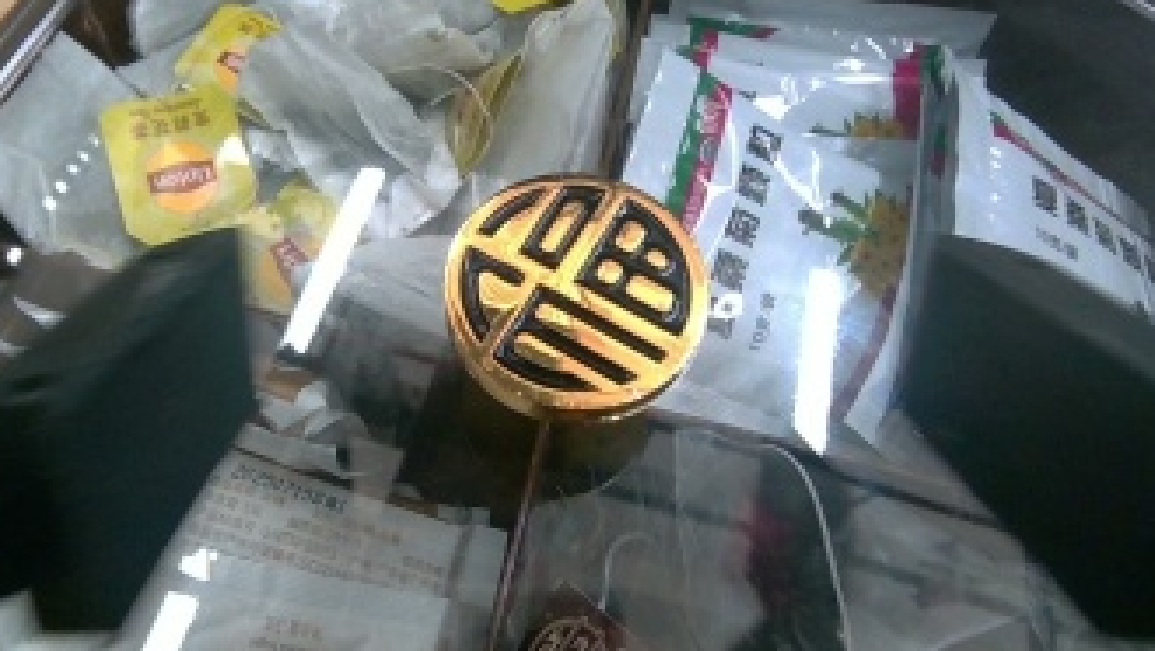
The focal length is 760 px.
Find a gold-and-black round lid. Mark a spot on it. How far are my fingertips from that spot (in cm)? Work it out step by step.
Where the fingertips would meet: pixel (572, 292), depth ≈ 11.4 cm
Gold-and-black round lid: pixel (572, 295), depth ≈ 9.4 cm
Ahead = object depth - fingertip depth = 9.4 - 11.4 = -2.0 cm
Right of the fingertips ≈ -0.2 cm
Down from the fingertips ≈ -0.1 cm
Straight-line distance = √(ahead² + right² + down²) = √((-2.0)² + (-0.2)² + (-0.1)²) = 2.0 cm
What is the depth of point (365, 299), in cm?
13.7
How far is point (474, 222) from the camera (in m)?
0.10
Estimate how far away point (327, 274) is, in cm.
13.9
